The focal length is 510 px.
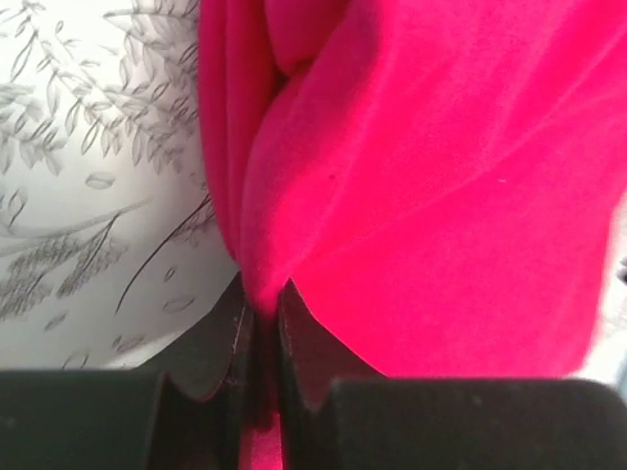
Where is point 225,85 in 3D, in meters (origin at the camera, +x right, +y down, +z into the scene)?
(-0.020, -0.034, 0.111)

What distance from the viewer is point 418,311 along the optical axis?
19.4cm

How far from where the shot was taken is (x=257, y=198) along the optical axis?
111 mm

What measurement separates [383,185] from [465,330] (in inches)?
4.00

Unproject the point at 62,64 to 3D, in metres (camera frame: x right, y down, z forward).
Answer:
(-0.048, -0.032, 0.091)

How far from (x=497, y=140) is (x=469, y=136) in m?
0.018

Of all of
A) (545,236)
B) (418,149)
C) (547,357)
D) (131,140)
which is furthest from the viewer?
(547,357)

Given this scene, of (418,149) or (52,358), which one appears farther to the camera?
(418,149)

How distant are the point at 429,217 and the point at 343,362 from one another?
10.2 cm

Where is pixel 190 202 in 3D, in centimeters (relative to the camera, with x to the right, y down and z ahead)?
(-3.1, -0.8, 12.5)

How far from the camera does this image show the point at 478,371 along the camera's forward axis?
0.787 ft

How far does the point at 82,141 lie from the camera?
100mm

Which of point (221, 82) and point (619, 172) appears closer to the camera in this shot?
point (221, 82)

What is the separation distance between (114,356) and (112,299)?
0.018 metres

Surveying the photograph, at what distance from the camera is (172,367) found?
0.077 metres

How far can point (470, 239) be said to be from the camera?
19.6 cm

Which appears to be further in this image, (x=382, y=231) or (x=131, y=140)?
(x=382, y=231)

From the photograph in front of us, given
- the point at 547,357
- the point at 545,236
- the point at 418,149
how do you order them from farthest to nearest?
1. the point at 547,357
2. the point at 545,236
3. the point at 418,149

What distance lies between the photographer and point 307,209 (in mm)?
118

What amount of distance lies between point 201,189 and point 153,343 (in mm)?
47

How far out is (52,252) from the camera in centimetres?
10.6

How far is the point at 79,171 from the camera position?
0.336ft

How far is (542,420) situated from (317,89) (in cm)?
8.9
